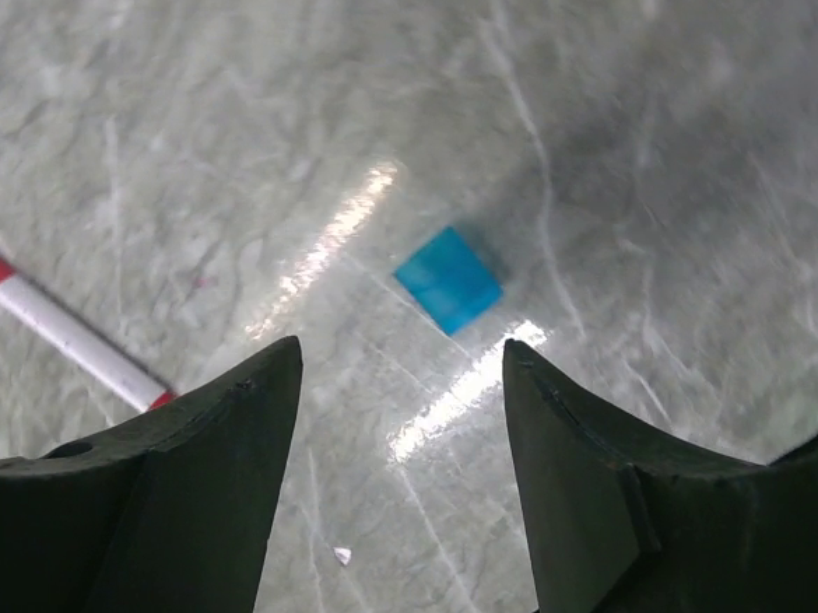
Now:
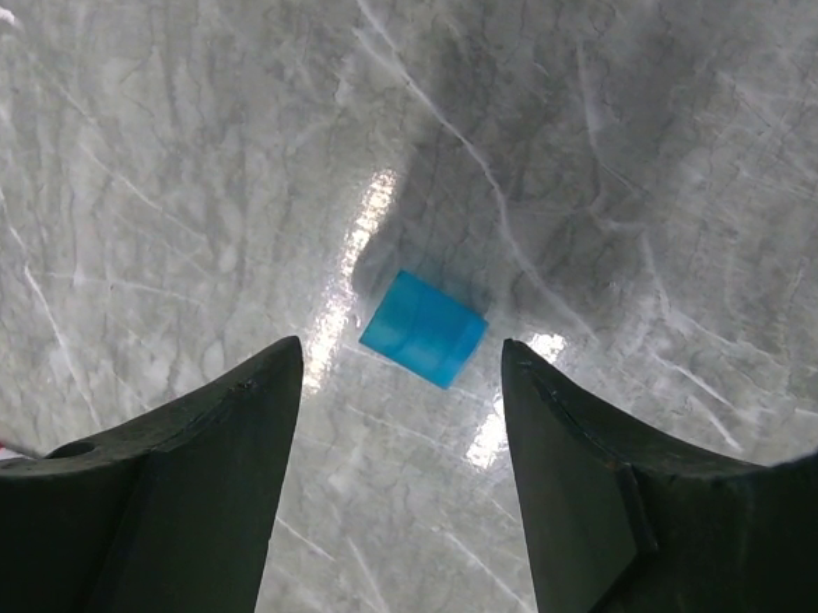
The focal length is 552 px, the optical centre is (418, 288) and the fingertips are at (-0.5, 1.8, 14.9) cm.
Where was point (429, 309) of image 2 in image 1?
[460, 266]
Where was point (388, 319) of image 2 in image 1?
[425, 262]
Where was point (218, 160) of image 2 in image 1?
[325, 84]
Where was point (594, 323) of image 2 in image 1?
[586, 321]
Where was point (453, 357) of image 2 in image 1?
[466, 311]
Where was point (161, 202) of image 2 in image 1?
[259, 103]
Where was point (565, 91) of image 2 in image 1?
[629, 127]
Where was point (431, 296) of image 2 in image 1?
[465, 255]
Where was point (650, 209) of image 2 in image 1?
[662, 242]
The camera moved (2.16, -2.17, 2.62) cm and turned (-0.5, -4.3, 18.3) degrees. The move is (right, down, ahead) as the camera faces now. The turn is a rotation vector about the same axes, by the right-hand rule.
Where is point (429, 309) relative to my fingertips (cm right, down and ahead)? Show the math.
Same point in image 1: (460, 266)
Lens distortion: small
With the camera's turn undone = (460, 266) rotated by (0.5, 4.3, -18.3) degrees = (491, 242)
Disparity in y = 242 - 309 = -67 px
Pixels from centre = 242 - 288 = -46 px
Depth = (focal length × move down - pixels from centre × move ahead) / disparity = (552 × (-2.17) - (-46) × 2.62) / (-67) = (-1197.84 - (-120.52)) / (-67) = -1077.32 / (-67) = 16.1 cm
Right of the camera = (x - centre x) × depth / focal length = (429 - 418) × 16.1 / 552 = 0.3 cm
Down from the camera = (y - centre y) × depth / focal length = (309 - 288) × 16.1 / 552 = 0.6 cm
From the fingertips = (right, down, depth) - fingertips = (0.3, 0.6, 16.1) - (-0.5, 1.8, 14.9) = (0.8, -1.2, 1.2) cm
Would the fingertips close on that exact spot? no
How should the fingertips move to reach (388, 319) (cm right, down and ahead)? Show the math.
Same point in image 1: (425, 262)
Lens distortion: small
With the camera's turn undone = (425, 262) rotated by (0.5, 4.3, -18.3) degrees = (457, 250)
Disparity in x = 457 - 388 = 69 px
Pixels from centre = 457 - 418 = 39 px
Depth = (focal length × move right - pixels from centre × move ahead) / disparity = (552 × 2.16 - 39 × 2.62) / 69 = (1192.32 - 102.18) / 69 = 1090.14 / 69 = 15.8 cm
Right of the camera = (x - centre x) × depth / focal length = (388 - 418) × 15.8 / 552 = -0.9 cm
Down from the camera = (y - centre y) × depth / focal length = (319 - 288) × 15.8 / 552 = 0.9 cm
From the fingertips = (right, down, depth) - fingertips = (-0.9, 0.9, 15.8) - (-0.5, 1.8, 14.9) = (-0.4, -0.9, 0.9) cm
Would the fingertips close on that exact spot? maybe
